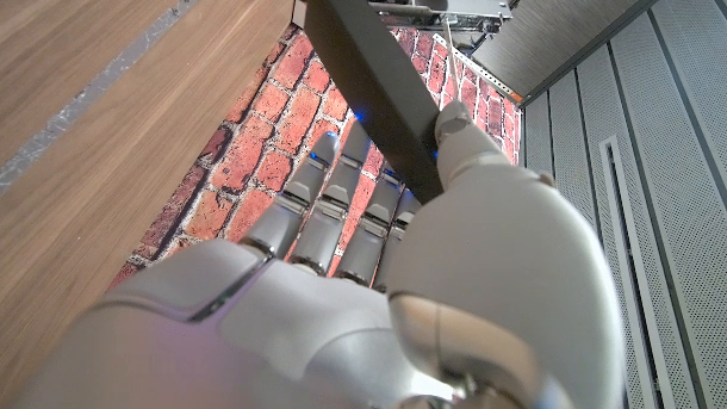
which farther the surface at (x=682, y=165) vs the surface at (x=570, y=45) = The surface at (x=570, y=45)
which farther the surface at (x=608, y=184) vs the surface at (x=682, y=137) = The surface at (x=608, y=184)
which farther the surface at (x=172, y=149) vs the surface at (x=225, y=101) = The surface at (x=225, y=101)
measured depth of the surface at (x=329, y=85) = 70.9 cm
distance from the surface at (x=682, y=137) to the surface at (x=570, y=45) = 92.7 cm
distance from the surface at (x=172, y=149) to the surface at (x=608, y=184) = 170.8 cm
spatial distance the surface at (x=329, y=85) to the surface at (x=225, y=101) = 26.5 cm
